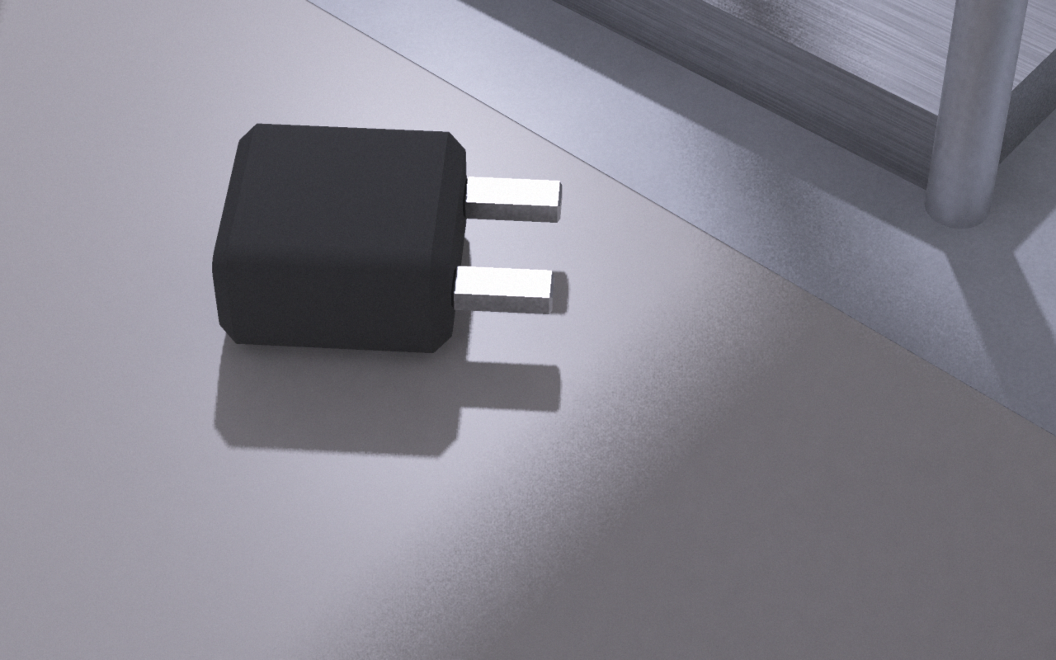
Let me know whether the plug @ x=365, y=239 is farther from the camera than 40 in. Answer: No.
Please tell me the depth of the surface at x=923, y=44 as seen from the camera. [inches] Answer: About 17.3 in.
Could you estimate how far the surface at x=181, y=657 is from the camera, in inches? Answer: About 14.5 in.
